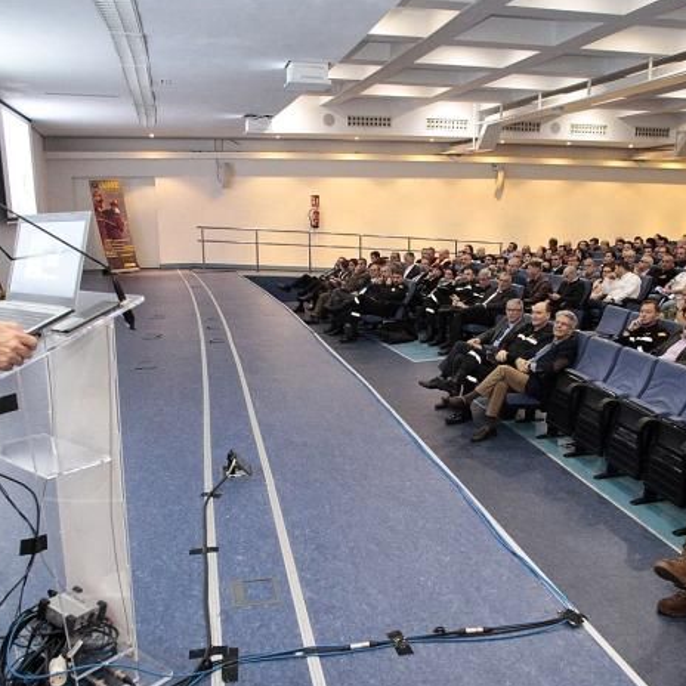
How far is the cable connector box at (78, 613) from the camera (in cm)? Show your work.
Endpoints: (44, 609), (106, 609)
Physical size ≈ 19.4 cm
Apparent size = 106 − 44 = 62 px
Focal length ≈ 690 px
Depth = focal length × physical size / apparent size = 690 × 19.4 / 62 = 215.9 cm
